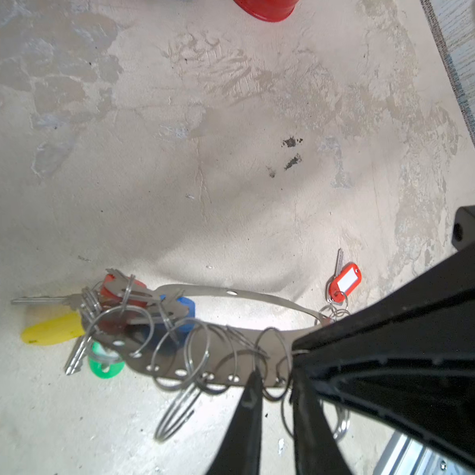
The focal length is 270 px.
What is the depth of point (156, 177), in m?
0.196
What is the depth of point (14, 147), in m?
0.158
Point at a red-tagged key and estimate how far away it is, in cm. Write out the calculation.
Location: (346, 281)
Edges: (330, 299), (358, 267)
Apparent size = sqrt((358 - 330)^2 + (299 - 267)^2) = 43 px
Physical size ≈ 4.6 cm
Depth = focal length * physical size / apparent size = 270 * 4.6 / 43 = 28.9 cm
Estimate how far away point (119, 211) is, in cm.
18.2
